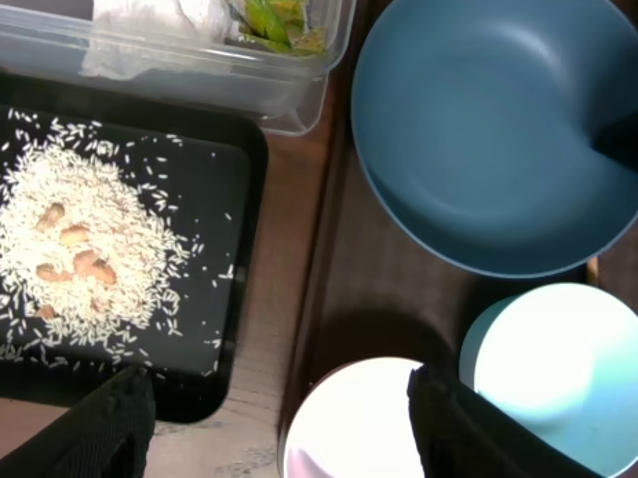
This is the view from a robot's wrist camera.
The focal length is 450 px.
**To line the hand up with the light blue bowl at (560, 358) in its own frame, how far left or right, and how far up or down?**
right: 192 mm, then down: 138 mm

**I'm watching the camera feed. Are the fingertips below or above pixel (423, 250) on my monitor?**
below

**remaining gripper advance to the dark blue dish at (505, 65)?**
277 mm

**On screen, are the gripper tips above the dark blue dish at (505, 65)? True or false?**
false

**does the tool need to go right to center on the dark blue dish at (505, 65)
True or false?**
true

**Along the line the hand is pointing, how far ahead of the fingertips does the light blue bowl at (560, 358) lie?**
162 mm

